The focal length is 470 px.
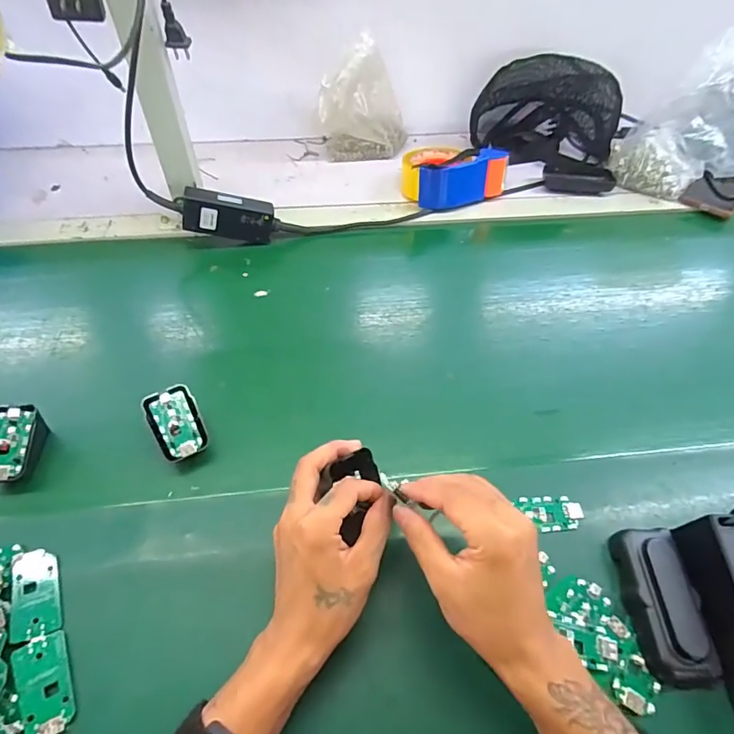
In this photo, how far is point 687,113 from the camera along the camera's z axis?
27.48 inches

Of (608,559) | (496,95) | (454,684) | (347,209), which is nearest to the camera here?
(454,684)

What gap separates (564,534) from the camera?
421 mm

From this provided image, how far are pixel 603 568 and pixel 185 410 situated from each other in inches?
15.64

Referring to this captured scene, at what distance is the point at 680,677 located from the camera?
33.4cm

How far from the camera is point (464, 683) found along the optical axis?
34.4 centimetres

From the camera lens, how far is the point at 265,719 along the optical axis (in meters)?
0.28

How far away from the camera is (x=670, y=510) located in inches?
16.64

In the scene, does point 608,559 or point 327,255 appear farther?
point 327,255

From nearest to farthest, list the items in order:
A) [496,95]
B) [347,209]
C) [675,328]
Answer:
[675,328] → [347,209] → [496,95]

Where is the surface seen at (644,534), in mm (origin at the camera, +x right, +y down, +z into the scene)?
(228, 138, 385)

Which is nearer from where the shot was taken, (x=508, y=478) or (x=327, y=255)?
(x=508, y=478)

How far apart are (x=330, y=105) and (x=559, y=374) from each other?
538 millimetres

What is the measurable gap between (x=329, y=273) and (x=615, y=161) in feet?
1.78

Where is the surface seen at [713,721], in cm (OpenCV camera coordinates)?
(25.0, 25.6, 33.7)

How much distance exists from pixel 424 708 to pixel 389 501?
0.15m

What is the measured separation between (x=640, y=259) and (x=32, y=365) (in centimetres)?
79.9

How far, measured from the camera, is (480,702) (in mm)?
336

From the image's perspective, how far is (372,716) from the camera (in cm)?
32.8

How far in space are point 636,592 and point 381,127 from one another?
74.4 cm

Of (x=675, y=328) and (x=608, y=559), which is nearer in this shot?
(x=608, y=559)

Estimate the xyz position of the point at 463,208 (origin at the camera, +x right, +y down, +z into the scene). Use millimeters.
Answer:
(147, -242, 714)

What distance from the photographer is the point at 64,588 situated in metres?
0.36
